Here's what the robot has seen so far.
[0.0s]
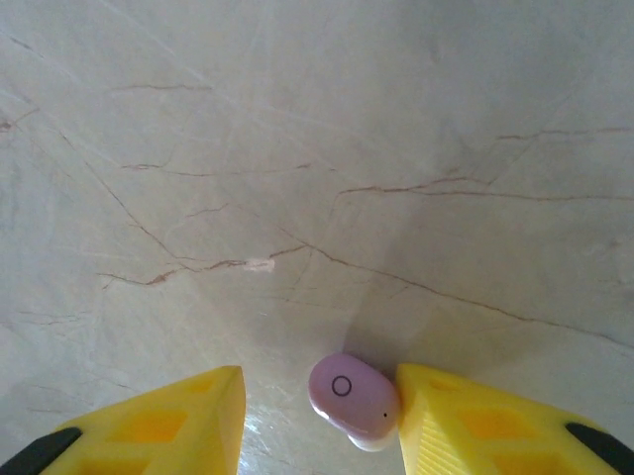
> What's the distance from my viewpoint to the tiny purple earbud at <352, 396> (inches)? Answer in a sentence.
Looking through the camera, the tiny purple earbud at <352, 396> is about 3.4 in away.
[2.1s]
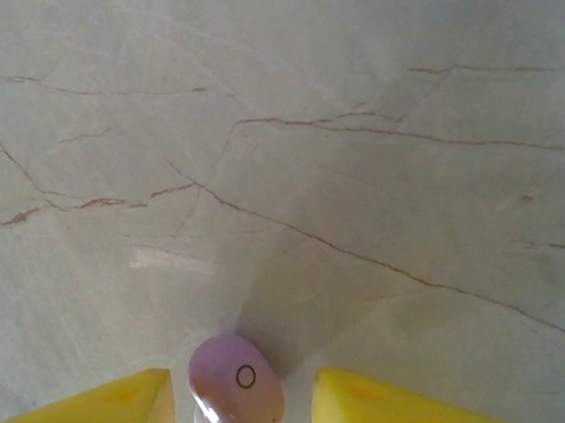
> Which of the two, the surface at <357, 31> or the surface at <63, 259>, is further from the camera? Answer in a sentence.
Of the surface at <357, 31> and the surface at <63, 259>, the one with the larger depth is the surface at <63, 259>.
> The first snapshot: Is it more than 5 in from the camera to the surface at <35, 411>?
yep
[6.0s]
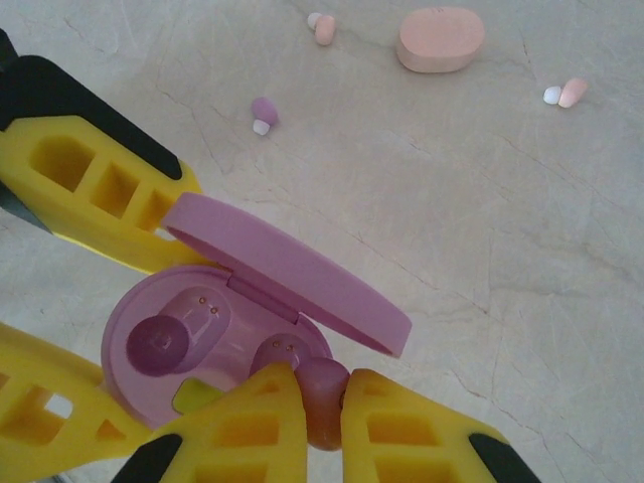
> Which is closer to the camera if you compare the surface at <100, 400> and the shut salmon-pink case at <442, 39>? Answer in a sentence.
Comparing the surface at <100, 400> and the shut salmon-pink case at <442, 39>, the smaller distance from the camera belongs to the surface at <100, 400>.
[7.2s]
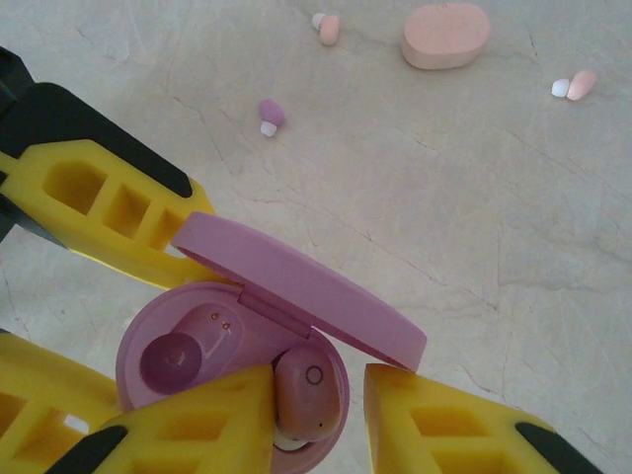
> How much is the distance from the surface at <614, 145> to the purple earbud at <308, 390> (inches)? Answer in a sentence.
Between the surface at <614, 145> and the purple earbud at <308, 390>, the distance is 11.7 in.
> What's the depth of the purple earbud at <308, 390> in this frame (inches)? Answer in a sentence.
The purple earbud at <308, 390> has a depth from the camera of 3.6 in.
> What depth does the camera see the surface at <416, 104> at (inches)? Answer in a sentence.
The z-distance from the camera to the surface at <416, 104> is 11.4 in.
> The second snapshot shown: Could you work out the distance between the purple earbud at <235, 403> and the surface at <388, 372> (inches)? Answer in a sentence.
The direct distance between the purple earbud at <235, 403> and the surface at <388, 372> works out to 1.2 in.
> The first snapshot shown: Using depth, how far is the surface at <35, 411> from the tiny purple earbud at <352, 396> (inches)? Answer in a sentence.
The direct distance between the surface at <35, 411> and the tiny purple earbud at <352, 396> works out to 6.7 in.
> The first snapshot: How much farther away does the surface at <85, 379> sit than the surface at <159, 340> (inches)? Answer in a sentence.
The surface at <85, 379> is more remote from the camera than the surface at <159, 340> by 1.1 in.
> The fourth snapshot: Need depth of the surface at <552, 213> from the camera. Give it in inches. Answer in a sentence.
The surface at <552, 213> appears at a camera distance of 10.5 in.
